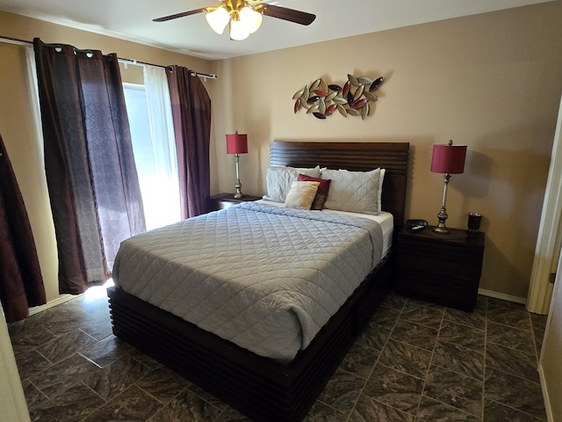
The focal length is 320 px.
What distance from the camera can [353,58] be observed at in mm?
3170

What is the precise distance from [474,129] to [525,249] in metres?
1.10

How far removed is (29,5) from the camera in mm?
2324

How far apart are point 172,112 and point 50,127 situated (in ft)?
4.26

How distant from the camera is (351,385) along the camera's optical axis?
192 centimetres

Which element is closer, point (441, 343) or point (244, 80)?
point (441, 343)

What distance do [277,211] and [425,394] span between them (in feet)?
5.95

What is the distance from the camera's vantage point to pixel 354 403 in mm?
1796

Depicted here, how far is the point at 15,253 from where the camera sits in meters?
2.51

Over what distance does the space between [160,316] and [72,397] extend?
25.5 inches

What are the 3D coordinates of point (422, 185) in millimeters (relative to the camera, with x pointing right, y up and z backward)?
(1353, 247, -3043)

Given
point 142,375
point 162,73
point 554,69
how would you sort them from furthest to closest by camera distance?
point 162,73
point 554,69
point 142,375

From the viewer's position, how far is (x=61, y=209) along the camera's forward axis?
2.71 metres

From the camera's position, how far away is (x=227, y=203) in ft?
12.9

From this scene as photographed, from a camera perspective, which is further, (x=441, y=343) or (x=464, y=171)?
(x=464, y=171)

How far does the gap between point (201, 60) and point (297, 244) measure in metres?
3.03

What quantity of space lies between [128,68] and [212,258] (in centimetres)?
242

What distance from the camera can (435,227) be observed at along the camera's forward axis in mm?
2926

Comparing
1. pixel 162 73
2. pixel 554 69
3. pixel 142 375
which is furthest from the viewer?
pixel 162 73

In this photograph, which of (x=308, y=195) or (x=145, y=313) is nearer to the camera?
(x=145, y=313)

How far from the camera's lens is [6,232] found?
2.38 metres

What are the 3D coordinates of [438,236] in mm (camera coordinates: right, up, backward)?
(1330, -219, -2689)

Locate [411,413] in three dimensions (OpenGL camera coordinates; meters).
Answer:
(0.71, -1.10, -1.73)
